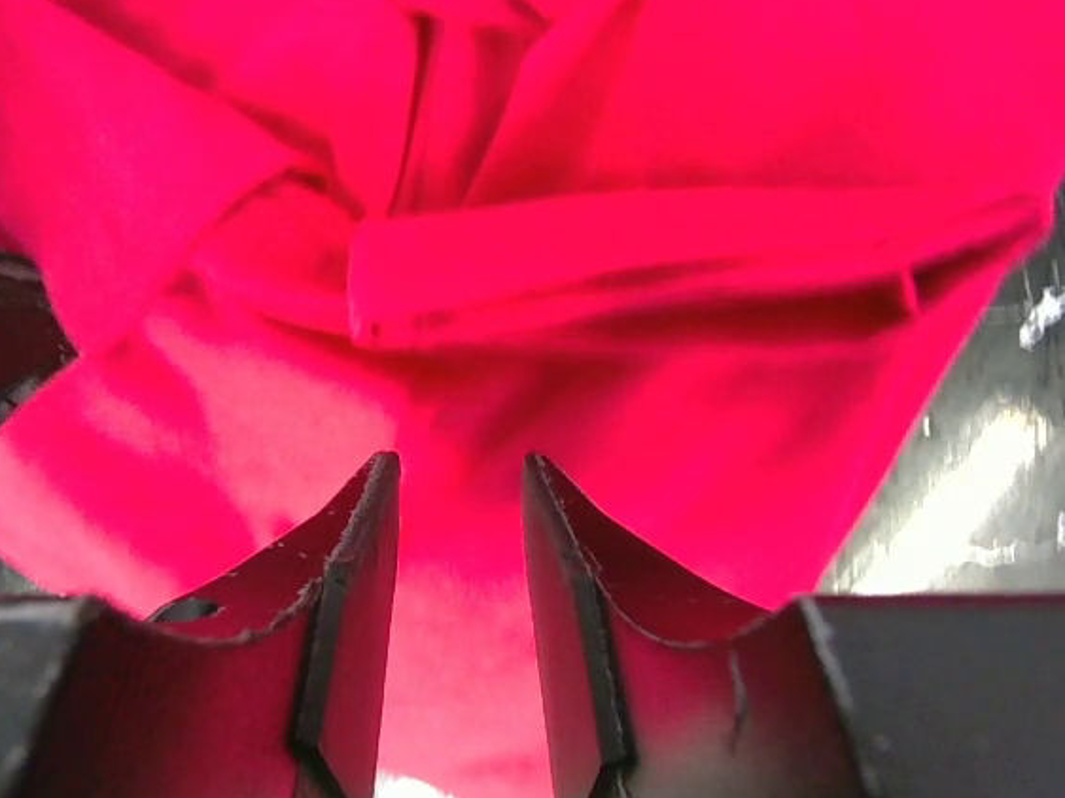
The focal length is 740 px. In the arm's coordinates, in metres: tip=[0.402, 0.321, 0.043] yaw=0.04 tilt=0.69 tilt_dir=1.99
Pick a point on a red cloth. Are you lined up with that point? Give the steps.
Red cloth: pixel (655, 203)
Going straight down, the gripper lands at: (470, 455)
Gap right in the picture: about 0.036 m
Gap up in the picture: about 0.052 m
Picture right, in the arm's axes = (cos(yaw), sin(yaw)) = (cos(0.04), sin(0.04)) = (0.999, 0.040)
Picture up, in the arm's axes = (-sin(yaw), cos(yaw)) = (-0.040, 0.999)
Move = gap right * picture right + gap up * picture up = 0.036 * (0.999, 0.040) + 0.052 * (-0.040, 0.999) = (0.034, 0.053) m
Target = tip + move = (0.402, 0.321) + (0.034, 0.053) = (0.436, 0.374) m
Distance to move = sqrt(0.034^2 + 0.053^2) = 0.063 m
Lined up (within 0.02 m)? 0.063 >= 0.02, so no
